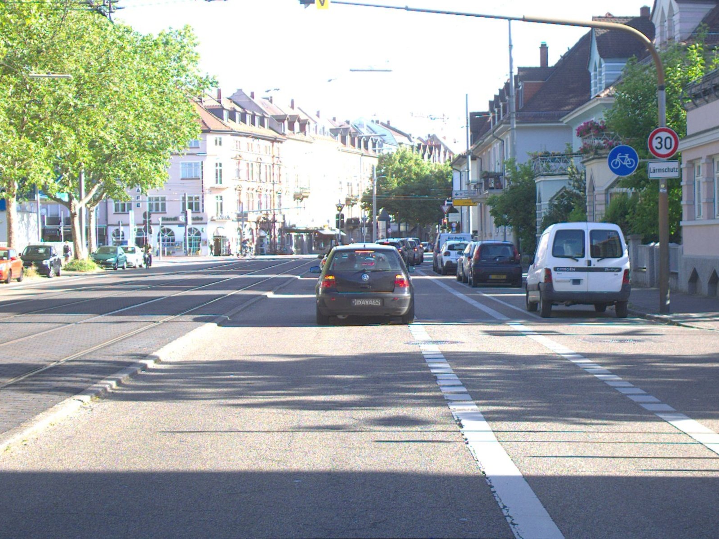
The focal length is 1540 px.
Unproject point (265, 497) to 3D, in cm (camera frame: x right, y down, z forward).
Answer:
(-55, 133, 906)

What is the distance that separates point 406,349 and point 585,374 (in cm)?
401

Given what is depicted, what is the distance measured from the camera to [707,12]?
168 ft

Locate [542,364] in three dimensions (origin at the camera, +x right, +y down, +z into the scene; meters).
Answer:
(2.15, 1.11, 18.07)

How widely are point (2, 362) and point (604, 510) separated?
1038 centimetres

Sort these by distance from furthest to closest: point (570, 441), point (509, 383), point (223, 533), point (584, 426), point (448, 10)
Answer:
point (448, 10) → point (509, 383) → point (584, 426) → point (570, 441) → point (223, 533)

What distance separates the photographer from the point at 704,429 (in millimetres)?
12363

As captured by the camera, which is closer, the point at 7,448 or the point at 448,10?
the point at 7,448

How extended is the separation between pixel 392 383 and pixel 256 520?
7.39 metres

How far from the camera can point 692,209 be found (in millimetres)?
43605

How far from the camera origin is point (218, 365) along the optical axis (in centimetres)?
1827

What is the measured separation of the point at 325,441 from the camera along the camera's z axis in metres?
11.5

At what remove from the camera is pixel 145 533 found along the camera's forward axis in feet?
26.2

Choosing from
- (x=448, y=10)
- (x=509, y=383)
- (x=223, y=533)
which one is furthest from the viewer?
(x=448, y=10)

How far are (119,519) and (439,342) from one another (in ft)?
44.9

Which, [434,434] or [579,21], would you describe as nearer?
[434,434]

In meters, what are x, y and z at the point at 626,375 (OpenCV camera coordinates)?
(2.92, 1.15, 16.80)

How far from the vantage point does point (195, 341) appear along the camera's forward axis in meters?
21.6

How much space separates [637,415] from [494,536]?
5.47m

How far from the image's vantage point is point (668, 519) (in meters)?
8.58

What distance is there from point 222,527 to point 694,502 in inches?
110

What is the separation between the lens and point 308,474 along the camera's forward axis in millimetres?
9915
